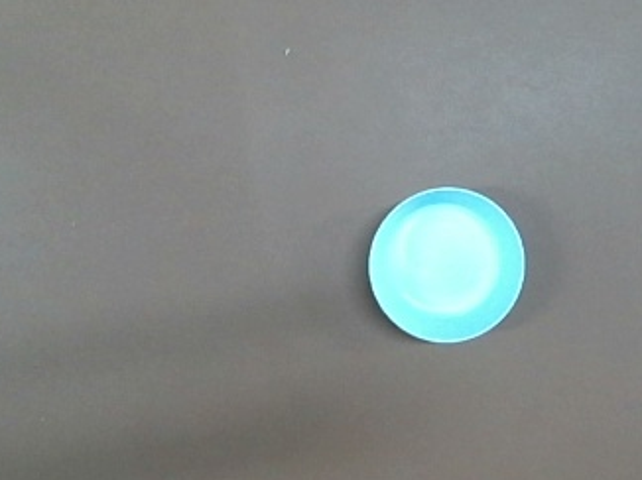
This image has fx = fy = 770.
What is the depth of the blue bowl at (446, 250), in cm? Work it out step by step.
Physical span ≈ 12.4 cm
Opposite edges: (391, 320), (501, 210)
Apparent span = √((501 − 391)² + (320 − 210)²) = 156 px
Depth = focal length × physical span ÷ apparent span = 770 × 12.4 ÷ 156 = 61.2 cm
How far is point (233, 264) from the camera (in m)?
0.633
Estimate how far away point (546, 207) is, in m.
0.627
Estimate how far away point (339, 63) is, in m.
0.611
